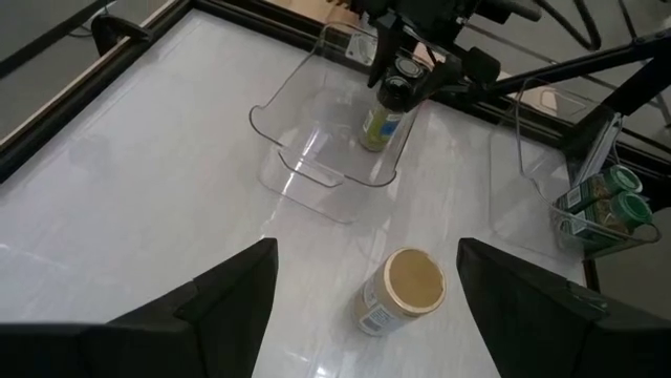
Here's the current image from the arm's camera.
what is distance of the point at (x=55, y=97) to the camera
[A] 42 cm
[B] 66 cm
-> A
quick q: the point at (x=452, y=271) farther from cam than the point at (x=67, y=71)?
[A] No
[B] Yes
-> A
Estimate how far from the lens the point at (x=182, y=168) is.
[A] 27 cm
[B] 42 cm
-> B
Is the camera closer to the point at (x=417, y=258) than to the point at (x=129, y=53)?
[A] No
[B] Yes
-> B
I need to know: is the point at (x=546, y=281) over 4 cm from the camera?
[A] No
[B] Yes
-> B
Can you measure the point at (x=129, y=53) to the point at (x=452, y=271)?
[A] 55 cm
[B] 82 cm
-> A
